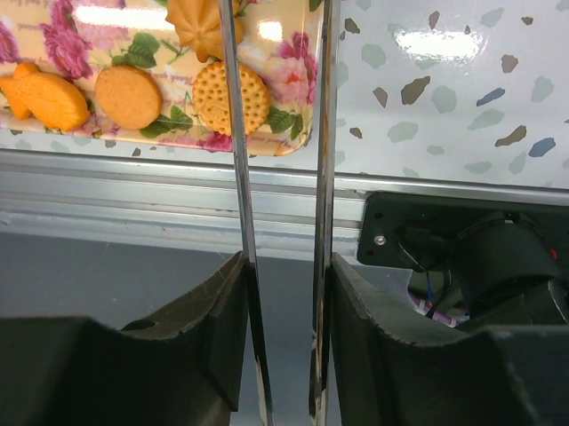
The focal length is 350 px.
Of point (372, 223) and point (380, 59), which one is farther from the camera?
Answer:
point (372, 223)
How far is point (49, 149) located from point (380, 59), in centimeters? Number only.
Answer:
25.6
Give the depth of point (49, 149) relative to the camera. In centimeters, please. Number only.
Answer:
27.3
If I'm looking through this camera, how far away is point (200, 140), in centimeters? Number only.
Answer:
23.8
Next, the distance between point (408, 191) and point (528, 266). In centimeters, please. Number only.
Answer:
9.1
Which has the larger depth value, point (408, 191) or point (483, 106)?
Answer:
point (408, 191)
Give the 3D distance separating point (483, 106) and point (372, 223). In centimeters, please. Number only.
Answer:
10.8
